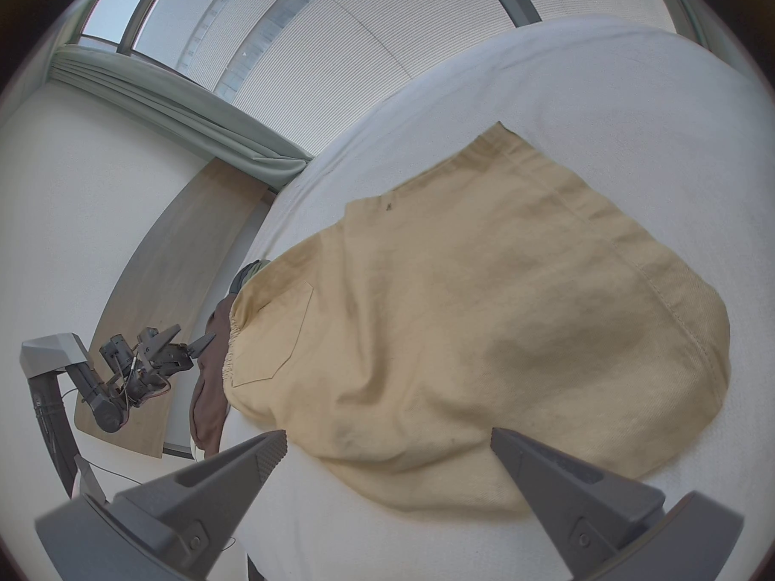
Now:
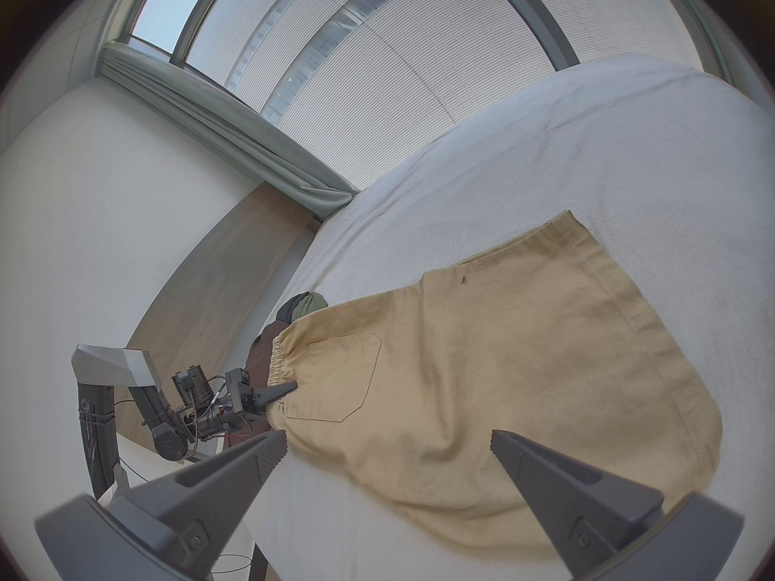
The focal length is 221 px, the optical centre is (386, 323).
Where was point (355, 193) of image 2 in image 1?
[309, 159]
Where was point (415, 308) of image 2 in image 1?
[341, 244]
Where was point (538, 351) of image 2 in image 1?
[468, 262]
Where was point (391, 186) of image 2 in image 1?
[341, 146]
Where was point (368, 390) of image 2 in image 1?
[295, 336]
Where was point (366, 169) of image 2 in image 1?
[322, 136]
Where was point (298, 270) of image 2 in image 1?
[253, 243]
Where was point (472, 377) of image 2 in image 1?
[394, 301]
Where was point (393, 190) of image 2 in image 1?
[342, 150]
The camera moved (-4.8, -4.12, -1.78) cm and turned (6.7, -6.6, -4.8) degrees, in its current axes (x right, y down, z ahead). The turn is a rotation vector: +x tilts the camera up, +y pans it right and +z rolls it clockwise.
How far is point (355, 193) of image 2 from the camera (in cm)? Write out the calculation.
Match in image 1: (309, 159)
Lens distortion: too large to triangulate
Estimated depth ~ 116.5 cm
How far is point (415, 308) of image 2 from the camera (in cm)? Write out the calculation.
Match in image 1: (341, 244)
Lens distortion: small
Without the rotation = (341, 244) rotated by (-6.7, 6.6, 4.8) degrees = (373, 271)
Shift in x = 373 - 415 = -42 px
Pixels from centre = 373 - 386 = -13 px
Depth = (focal length * move right - pixels from centre * move ahead) / shift = (221 * (-4.8) - (-13) * (-1.78)) / (-42) = (-1060.8 - 23.14) / (-42) = -1083.94 / (-42) = 25.8 cm
